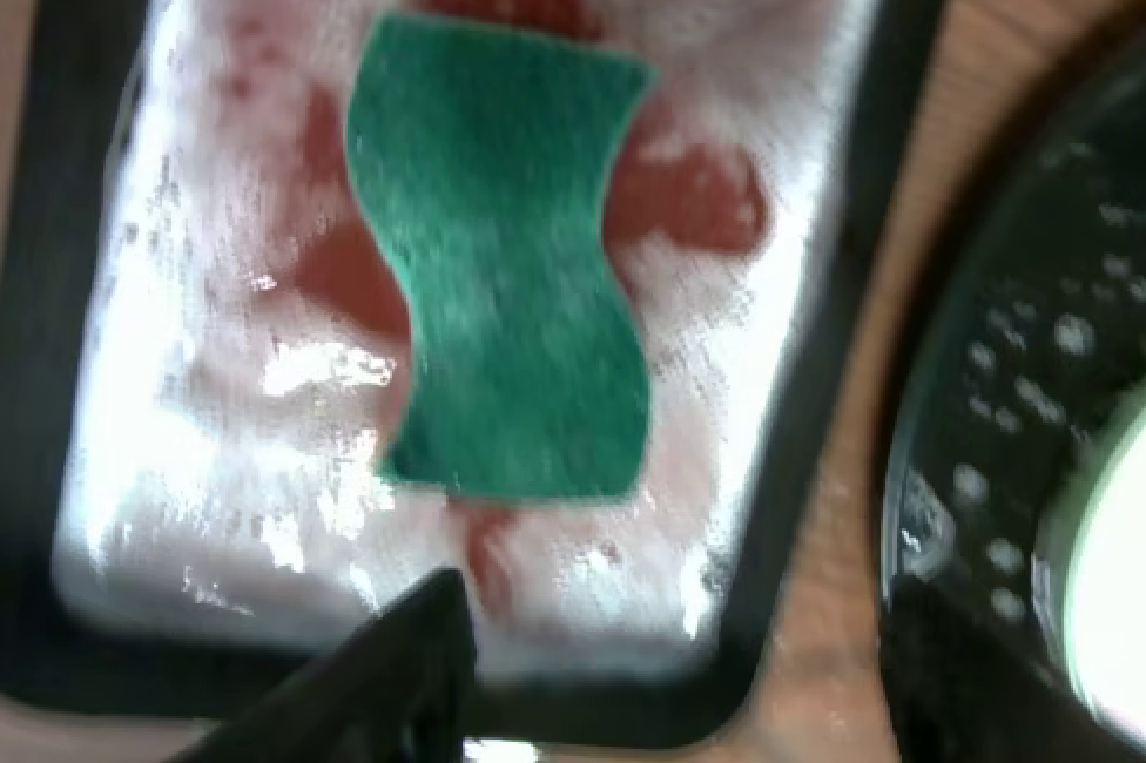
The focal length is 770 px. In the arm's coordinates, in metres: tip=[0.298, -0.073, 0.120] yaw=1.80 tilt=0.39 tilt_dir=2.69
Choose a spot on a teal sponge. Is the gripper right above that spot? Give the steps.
Teal sponge: at (503, 292)
Going straight down, the gripper lands at: (570, 410)
Error right in the image ≈ -0.016 m
Error up in the image ≈ 0.030 m
Image right, in the arm's axes = (cos(yaw), sin(yaw)) = (cos(1.80), sin(1.80)) = (-0.227, 0.974)
Image up, in the arm's axes = (-sin(yaw), cos(yaw)) = (-0.974, -0.227)
Move = error right × image right + error up × image up = -0.016 × (-0.227, 0.974) + 0.030 × (-0.974, -0.227) = (-0.026, -0.022) m
Target = tip + move = (0.298, -0.073) + (-0.026, -0.022) = (0.272, -0.095) m
Length of the move = √((-0.026)² + (-0.022)²) = 0.034 m
Lined up (within 0.02 m)? 0.034 ≥ 0.02, so no
